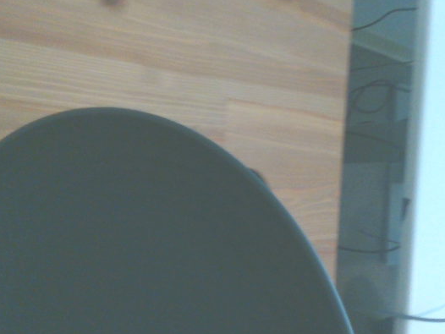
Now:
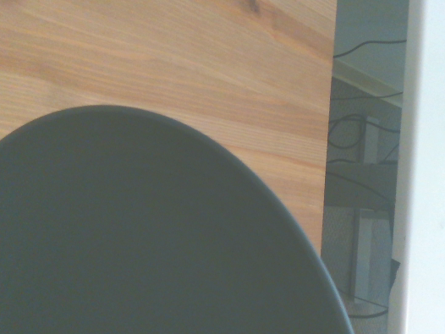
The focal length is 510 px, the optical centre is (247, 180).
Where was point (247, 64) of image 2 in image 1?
[280, 41]
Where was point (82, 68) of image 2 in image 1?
[164, 53]
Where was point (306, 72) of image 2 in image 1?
[328, 43]
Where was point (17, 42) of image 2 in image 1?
[123, 39]
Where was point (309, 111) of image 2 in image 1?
[331, 75]
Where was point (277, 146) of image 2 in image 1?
[305, 104]
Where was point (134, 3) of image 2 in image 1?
[196, 3]
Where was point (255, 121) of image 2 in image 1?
[288, 85]
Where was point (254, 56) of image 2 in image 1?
[285, 34]
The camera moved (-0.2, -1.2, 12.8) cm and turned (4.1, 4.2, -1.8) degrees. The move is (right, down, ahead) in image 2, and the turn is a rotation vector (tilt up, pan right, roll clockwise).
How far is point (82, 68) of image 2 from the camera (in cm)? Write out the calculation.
Same point in image 1: (164, 53)
Lens distortion: small
With the camera's turn undone = (164, 53) rotated by (-4.1, -4.2, 1.8) degrees = (130, 87)
Shift in x = 130 - 82 = 48 px
Pixels from centre = 130 - 247 = -117 px
Depth = (focal length × move right - pixels from centre × move ahead) / shift = (510 × (-0.2) - (-117) × 12.8) / 48 = (-102 - (-1497.6)) / 48 = 1395.6 / 48 = 29.1 cm
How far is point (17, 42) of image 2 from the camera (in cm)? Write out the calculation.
Same point in image 1: (123, 39)
Lens distortion: small
With the camera's turn undone = (123, 39) rotated by (-4.1, -4.2, 1.8) degrees = (89, 71)
Shift in x = 89 - 17 = 72 px
Pixels from centre = 89 - 247 = -158 px
Depth = (focal length × move right - pixels from centre × move ahead) / shift = (510 × (-0.2) - (-158) × 12.8) / 72 = (-102 - (-2022.4)) / 72 = 1920.4 / 72 = 26.7 cm
